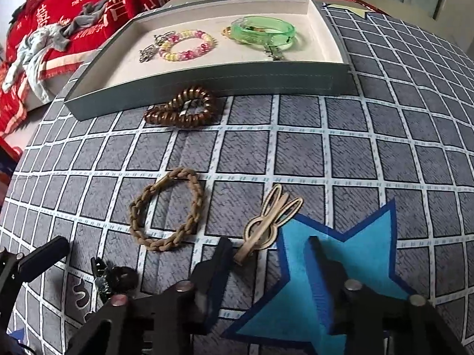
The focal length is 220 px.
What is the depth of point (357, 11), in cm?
29.2
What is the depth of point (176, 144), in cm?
16.0
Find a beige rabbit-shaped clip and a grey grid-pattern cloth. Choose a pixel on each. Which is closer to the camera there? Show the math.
Beige rabbit-shaped clip: pixel (276, 212), depth ≈ 13.4 cm
Grey grid-pattern cloth: pixel (423, 137), depth ≈ 16.1 cm
Comparison: 13.4 < 16.1
Closer to the camera: beige rabbit-shaped clip
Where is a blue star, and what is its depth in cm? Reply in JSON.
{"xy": [284, 317], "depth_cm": 11.0}
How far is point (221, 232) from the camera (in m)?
0.132
